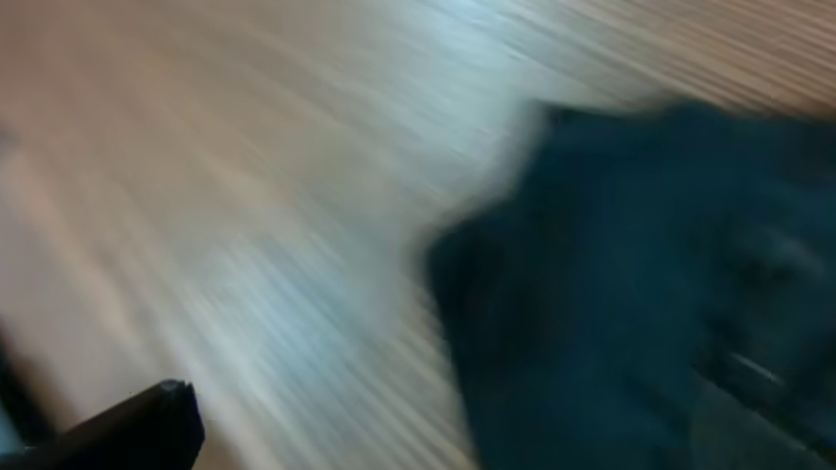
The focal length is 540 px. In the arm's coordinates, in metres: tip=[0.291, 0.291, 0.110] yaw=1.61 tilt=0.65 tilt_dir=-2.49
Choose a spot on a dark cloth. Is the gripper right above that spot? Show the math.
Dark cloth: at (635, 314)
Going straight down, the gripper lands at: (575, 330)
Gap right in the image ≈ 0.022 m
Gap up in the image ≈ 0.007 m
Image right, in the arm's axes = (cos(yaw), sin(yaw)) = (cos(1.61), sin(1.61)) = (-0.039, 0.999)
Image up, in the arm's axes = (-sin(yaw), cos(yaw)) = (-0.999, -0.039)
Move = gap right · image right + gap up · image up = 0.022 · (-0.039, 0.999) + 0.007 · (-0.999, -0.039) = (-0.008, 0.022) m
New position = tip + move = (0.291, 0.291) + (-0.008, 0.022) = (0.283, 0.313) m
Length of the move = √((-0.008)² + 0.022²) = 0.023 m
Lined up (within 0.02 m)? 0.023 ≥ 0.02, so no
